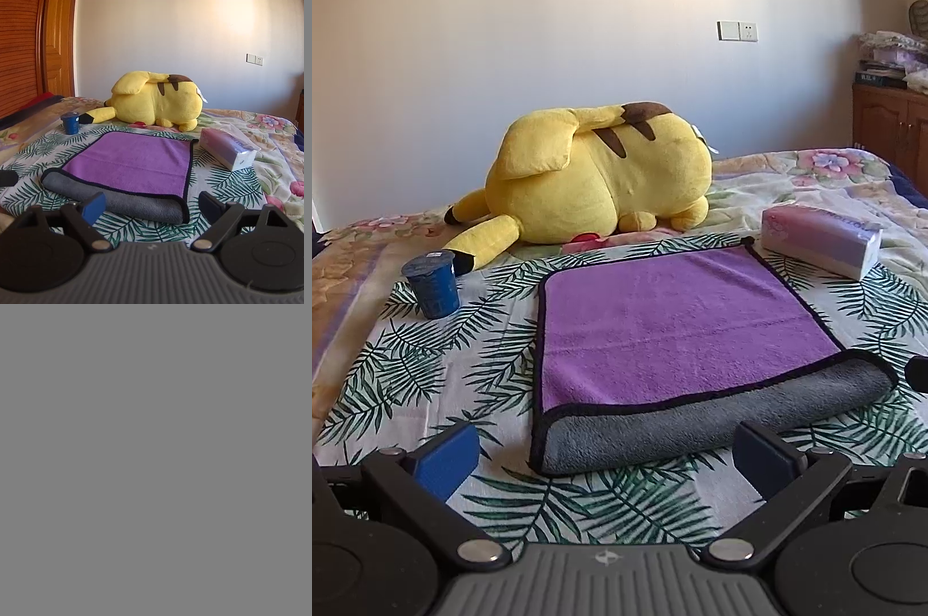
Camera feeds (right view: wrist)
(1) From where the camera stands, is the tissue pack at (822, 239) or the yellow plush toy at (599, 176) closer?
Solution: The tissue pack is closest.
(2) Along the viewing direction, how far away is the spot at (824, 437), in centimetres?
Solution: The camera is 28.6 cm from the spot at (824, 437).
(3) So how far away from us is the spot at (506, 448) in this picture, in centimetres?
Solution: About 29.9 cm from the camera.
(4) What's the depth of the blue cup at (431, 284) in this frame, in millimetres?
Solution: I'd say 460 mm.
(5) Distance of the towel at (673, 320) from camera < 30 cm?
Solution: no
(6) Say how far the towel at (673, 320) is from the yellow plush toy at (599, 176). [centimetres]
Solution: Just about 33.4 cm.
